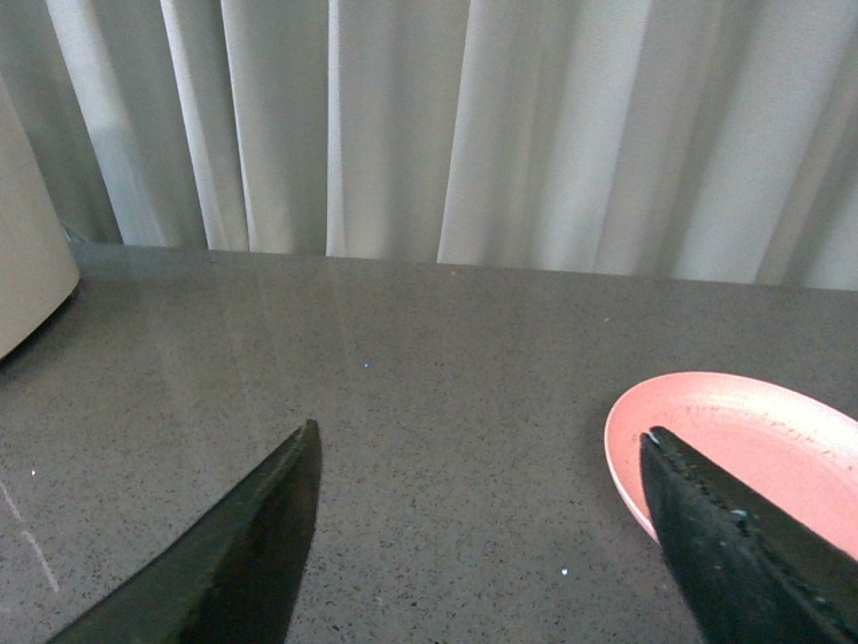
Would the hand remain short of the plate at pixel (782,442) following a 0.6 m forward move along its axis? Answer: nope
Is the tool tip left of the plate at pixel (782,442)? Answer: yep
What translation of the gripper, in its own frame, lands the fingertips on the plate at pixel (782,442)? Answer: right 0.282 m, down 0.228 m, forward 0.253 m
